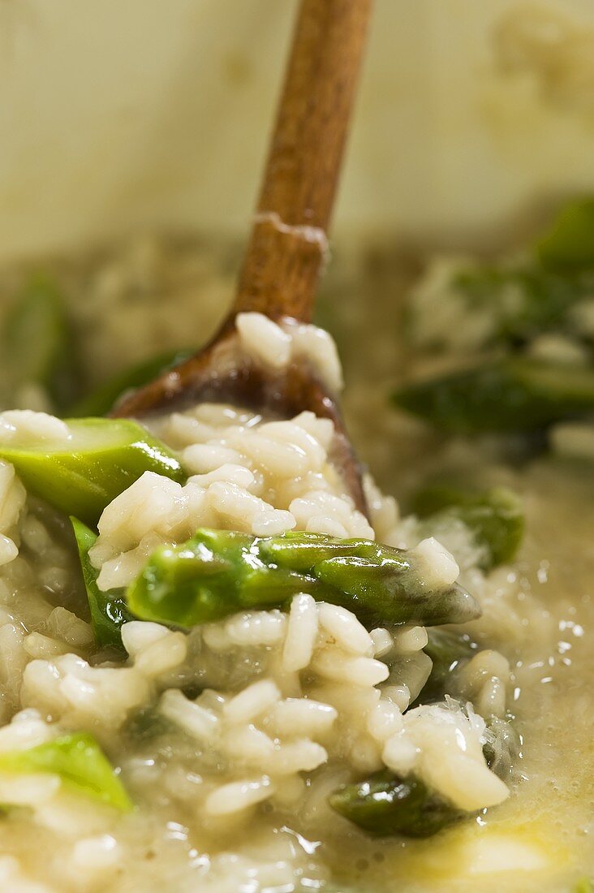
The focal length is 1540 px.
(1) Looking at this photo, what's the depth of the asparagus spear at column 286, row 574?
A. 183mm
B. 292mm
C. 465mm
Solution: A
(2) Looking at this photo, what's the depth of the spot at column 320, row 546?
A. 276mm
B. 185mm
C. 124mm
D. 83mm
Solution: B
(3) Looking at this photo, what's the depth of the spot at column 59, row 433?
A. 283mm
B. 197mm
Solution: B
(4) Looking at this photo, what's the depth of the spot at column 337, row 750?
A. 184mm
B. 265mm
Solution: A
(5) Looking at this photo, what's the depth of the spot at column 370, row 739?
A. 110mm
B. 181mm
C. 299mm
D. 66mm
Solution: B
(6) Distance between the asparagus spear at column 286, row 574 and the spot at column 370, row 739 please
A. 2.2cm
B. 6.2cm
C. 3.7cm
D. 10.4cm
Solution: A
